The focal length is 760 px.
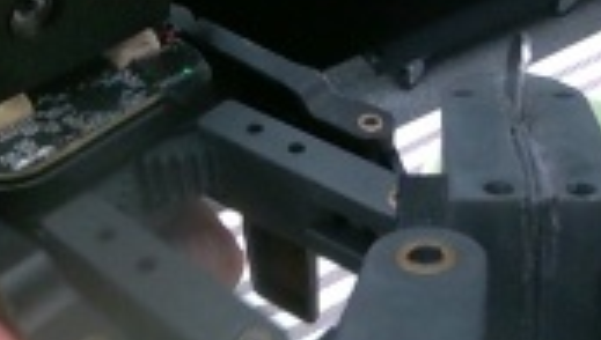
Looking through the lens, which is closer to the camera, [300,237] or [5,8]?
[5,8]

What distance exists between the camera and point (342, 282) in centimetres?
40.8

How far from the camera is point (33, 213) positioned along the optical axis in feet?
0.465

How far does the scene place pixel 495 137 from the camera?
91 millimetres

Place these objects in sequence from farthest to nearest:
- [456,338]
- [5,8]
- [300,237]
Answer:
[300,237]
[5,8]
[456,338]

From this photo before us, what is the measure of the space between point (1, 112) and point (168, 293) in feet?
0.179

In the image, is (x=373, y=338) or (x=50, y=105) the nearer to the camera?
(x=373, y=338)

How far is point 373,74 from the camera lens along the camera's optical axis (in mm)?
1513

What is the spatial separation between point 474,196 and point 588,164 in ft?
0.048

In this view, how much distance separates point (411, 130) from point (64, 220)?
36.9 cm

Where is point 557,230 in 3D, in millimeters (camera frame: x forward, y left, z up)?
(77, -27, -7)

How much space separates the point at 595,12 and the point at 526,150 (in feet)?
5.374

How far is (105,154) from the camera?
149 mm

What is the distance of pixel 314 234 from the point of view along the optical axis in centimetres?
16.0

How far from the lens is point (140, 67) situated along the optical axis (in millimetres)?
163

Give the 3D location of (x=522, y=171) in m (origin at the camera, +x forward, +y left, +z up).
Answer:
(0.083, -0.025, 0.000)

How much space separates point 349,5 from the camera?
1.344m

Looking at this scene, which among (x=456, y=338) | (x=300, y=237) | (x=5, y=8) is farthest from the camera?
(x=300, y=237)

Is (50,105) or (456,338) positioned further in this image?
(50,105)

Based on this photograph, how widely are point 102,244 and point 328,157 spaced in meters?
0.046

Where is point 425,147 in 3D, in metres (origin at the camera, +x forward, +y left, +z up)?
(0.467, -0.079, 0.014)

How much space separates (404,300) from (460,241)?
0.011 metres

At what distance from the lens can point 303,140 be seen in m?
0.156
